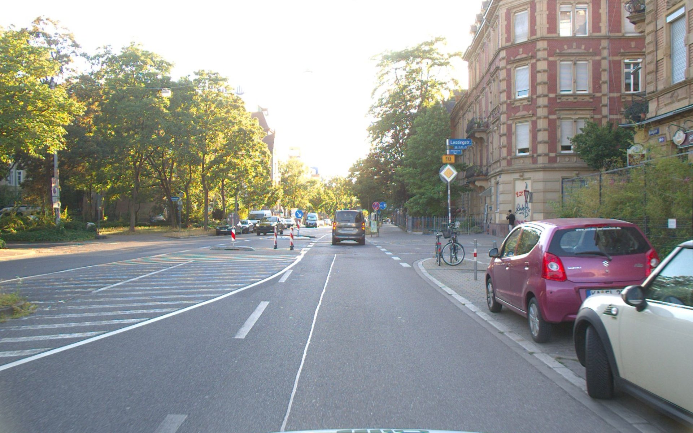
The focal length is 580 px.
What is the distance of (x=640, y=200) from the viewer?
1453cm

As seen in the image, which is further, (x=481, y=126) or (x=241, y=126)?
(x=241, y=126)

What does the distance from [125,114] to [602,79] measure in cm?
3322

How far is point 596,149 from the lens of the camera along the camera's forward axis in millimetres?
31716

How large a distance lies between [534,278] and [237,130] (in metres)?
45.6

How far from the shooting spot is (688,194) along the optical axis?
40.1 feet

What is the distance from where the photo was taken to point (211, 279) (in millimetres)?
13496

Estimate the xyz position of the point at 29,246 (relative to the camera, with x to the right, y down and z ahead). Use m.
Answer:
(-17.80, 1.79, 32.14)

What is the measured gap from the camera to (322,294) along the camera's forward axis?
11.4m

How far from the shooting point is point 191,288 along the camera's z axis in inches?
462

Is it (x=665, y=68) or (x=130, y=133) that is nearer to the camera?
(x=665, y=68)

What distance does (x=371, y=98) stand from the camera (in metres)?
59.2

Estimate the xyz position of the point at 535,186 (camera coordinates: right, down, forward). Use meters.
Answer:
(11.79, -1.62, 37.46)

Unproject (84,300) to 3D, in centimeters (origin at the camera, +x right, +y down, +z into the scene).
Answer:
(-457, 142, 994)

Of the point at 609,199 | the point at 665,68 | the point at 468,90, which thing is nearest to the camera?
the point at 609,199

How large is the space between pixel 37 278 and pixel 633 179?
15.0 meters

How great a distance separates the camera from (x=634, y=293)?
4222mm

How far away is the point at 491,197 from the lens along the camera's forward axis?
44.8 m

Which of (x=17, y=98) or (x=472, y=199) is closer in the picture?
(x=17, y=98)

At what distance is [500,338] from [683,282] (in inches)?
136

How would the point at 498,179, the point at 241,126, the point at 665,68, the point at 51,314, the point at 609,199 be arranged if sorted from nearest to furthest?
the point at 51,314, the point at 609,199, the point at 665,68, the point at 498,179, the point at 241,126

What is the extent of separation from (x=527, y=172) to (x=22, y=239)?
33.4 metres

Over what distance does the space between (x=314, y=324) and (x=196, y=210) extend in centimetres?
6281
